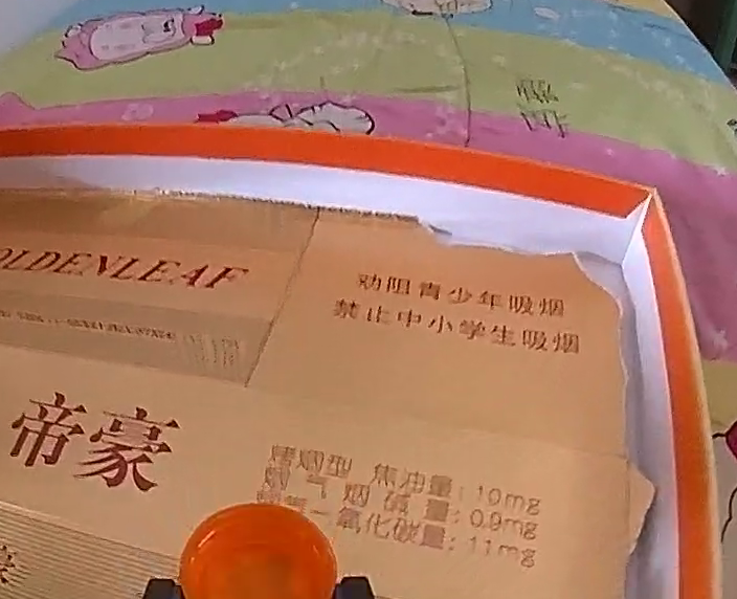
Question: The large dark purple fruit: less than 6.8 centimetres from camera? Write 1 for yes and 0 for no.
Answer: Not in the image.

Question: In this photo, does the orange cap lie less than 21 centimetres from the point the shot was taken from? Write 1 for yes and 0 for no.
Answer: 1

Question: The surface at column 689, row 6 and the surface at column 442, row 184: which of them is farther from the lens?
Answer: The surface at column 689, row 6.

